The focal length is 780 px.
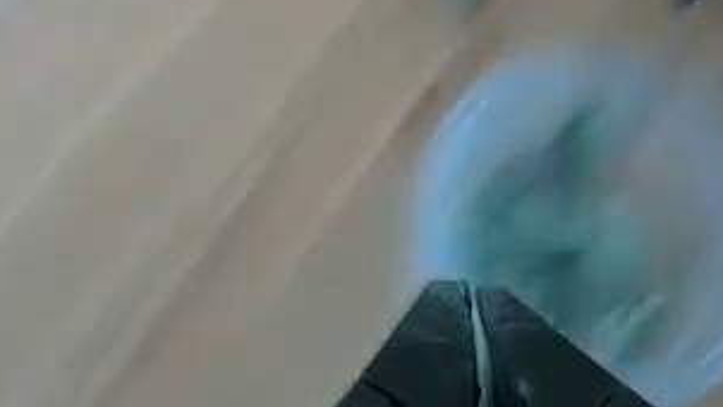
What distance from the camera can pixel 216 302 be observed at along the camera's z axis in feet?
0.937

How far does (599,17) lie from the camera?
33.3 cm

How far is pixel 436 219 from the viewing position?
0.301 meters

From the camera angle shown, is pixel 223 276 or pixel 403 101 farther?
pixel 403 101

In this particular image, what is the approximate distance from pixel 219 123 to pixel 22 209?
0.255 feet

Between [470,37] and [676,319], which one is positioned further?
[470,37]

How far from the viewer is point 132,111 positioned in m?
0.304

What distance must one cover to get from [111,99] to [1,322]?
9.1 centimetres

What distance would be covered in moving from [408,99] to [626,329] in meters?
0.124

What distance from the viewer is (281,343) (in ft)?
0.928

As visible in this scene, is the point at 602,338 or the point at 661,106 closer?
the point at 602,338

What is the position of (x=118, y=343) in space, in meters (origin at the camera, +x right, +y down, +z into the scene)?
(-0.085, 0.049, 0.279)

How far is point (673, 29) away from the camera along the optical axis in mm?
334

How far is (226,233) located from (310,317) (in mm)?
44

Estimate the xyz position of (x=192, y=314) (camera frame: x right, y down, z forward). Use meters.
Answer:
(-0.060, 0.040, 0.283)

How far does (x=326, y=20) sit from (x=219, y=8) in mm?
44

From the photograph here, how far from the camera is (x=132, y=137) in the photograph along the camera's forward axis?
0.301 metres

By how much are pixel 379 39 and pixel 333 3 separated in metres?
0.025

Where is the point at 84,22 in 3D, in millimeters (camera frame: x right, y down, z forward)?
(-110, -72, 314)

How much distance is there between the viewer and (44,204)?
0.955ft

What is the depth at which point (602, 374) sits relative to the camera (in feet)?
0.258
